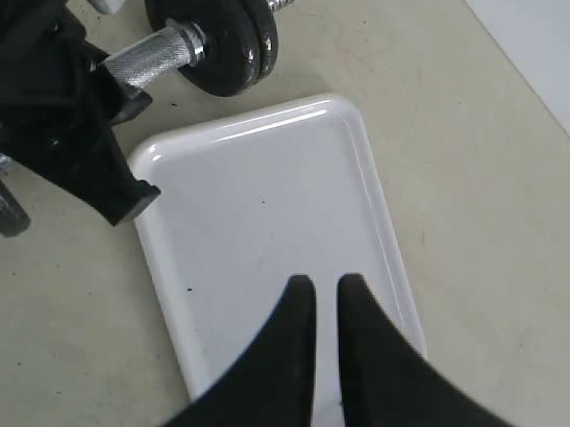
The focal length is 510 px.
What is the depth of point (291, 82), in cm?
41.6
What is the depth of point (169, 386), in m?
0.350
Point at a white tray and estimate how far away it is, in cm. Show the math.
Pixel: (272, 197)
Edges: (163, 312), (397, 245)
Size in pixels = sqrt((397 - 163)**2 + (312 - 245)**2) = 243 px
Real size ~ 19.6 cm
Distance from the camera = focal length * real size / size in pixels = 510 * 19.6 / 243 = 41.1 cm
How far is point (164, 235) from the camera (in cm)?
35.5
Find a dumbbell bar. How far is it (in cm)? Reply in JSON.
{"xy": [219, 38], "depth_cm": 29.2}
